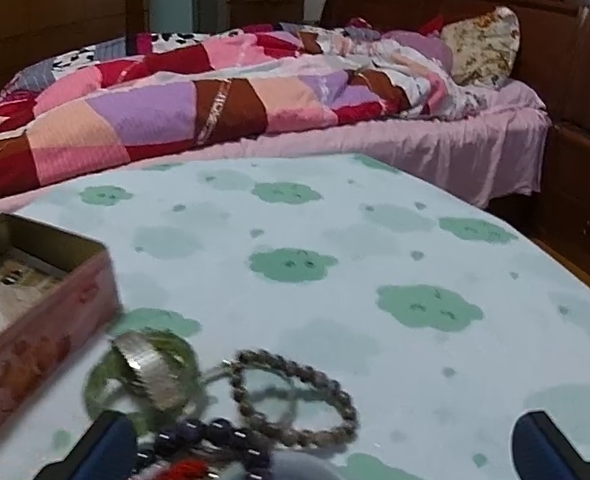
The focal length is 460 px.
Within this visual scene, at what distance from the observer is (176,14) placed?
3696mm

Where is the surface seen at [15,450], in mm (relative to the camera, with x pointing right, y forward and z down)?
(-153, 191, 108)

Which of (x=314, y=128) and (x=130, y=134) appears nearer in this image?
(x=130, y=134)

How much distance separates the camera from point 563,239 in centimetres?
144.1

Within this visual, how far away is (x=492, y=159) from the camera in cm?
134.6

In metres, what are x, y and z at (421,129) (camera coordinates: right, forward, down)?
(0.359, 1.245, -0.323)

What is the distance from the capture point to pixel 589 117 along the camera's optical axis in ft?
4.43

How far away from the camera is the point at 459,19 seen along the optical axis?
1.79 m

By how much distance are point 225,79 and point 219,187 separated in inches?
30.67

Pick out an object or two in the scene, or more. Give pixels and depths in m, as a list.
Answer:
- patchwork quilt [186, 107]: 1.014 m
- floral pillow [481, 45]: 1.570 m

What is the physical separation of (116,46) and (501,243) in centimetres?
213.9

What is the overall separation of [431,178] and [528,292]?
1.01 m

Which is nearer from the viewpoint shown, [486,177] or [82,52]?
[486,177]

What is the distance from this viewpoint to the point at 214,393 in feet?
0.78

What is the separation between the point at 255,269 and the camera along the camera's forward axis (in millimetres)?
341

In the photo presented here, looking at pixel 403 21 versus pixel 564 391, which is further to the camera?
pixel 403 21

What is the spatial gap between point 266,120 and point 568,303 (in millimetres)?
918

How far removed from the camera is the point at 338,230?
383 millimetres
